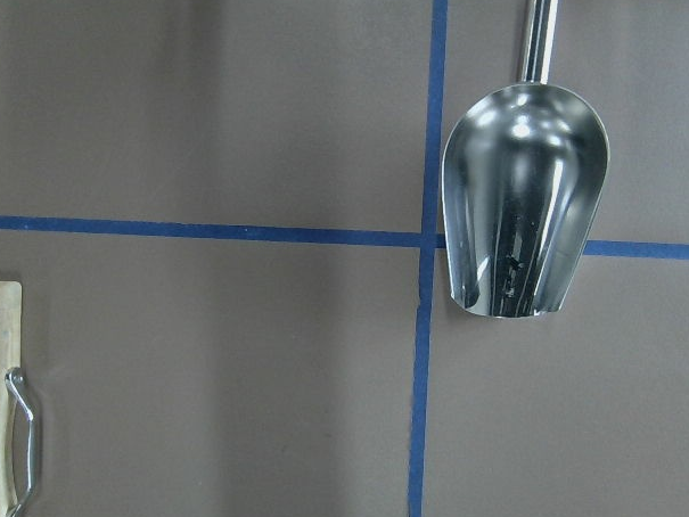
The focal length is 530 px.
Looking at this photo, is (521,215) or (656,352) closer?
(521,215)

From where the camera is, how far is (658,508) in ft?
1.15

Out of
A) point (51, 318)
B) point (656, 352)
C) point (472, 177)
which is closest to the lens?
point (472, 177)

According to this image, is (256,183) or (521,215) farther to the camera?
(256,183)

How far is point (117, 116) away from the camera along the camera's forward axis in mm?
376

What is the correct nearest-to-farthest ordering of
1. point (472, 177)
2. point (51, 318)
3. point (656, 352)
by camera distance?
1. point (472, 177)
2. point (656, 352)
3. point (51, 318)

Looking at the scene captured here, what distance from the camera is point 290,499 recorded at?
372mm

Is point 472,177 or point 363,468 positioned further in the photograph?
point 363,468

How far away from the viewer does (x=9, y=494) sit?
0.38 meters

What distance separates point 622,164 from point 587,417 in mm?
171

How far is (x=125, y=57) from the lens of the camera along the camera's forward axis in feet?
1.23

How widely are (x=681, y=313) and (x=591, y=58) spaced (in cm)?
17.9

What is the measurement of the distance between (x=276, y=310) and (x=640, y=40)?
0.30 metres

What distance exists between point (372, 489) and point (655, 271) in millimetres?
241

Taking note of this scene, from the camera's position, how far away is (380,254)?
363 millimetres

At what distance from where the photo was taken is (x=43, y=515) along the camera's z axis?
0.39 m

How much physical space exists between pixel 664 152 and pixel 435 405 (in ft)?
0.75

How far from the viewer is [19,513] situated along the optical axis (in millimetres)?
385

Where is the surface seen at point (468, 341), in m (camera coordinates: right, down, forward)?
(0.085, 0.056, 0.359)

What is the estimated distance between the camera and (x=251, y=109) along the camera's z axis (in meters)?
0.37

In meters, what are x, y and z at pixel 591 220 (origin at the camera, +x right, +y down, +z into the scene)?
(0.150, -0.023, 0.318)

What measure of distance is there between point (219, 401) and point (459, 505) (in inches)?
7.15

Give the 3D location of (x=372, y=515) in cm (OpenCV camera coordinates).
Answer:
(2.0, 17.9, 36.7)
